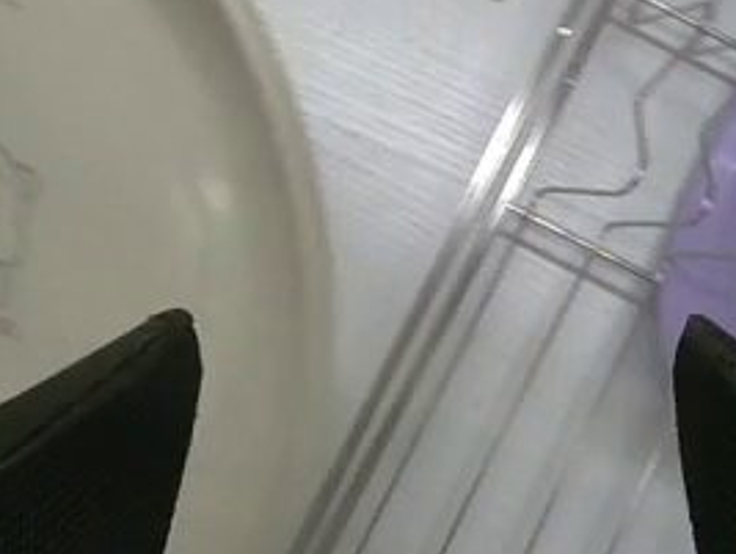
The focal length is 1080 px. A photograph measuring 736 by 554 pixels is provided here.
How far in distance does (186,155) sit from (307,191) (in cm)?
3.0

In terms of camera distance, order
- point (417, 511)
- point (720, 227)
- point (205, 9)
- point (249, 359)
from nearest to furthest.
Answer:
point (205, 9), point (249, 359), point (720, 227), point (417, 511)

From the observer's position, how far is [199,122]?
0.699 feet

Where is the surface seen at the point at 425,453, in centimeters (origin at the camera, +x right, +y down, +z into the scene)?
(2.5, 7.3, 45.6)

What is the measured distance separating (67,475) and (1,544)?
0.045ft

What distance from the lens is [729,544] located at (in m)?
0.12

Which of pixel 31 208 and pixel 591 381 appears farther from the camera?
pixel 591 381

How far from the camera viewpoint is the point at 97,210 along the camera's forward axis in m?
0.23

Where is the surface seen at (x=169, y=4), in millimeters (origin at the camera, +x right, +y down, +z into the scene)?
(-37, -52, 207)

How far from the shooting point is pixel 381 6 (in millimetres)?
472

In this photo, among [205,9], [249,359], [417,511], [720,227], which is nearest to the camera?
[205,9]

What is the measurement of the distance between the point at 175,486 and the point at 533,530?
33.1 cm

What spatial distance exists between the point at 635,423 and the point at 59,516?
14.91 inches

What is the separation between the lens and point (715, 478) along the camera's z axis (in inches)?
4.85

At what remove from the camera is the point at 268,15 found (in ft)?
1.55

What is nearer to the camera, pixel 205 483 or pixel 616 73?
pixel 205 483

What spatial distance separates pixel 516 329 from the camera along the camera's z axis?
45.9 centimetres

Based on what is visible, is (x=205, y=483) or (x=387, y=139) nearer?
(x=205, y=483)

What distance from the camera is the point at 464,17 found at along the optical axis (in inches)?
18.52

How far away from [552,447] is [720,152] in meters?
0.14

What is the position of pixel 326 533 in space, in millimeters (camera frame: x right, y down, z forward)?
(-16, 105, 455)

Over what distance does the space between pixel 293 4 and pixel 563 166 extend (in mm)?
138

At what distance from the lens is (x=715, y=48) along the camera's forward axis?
465 mm
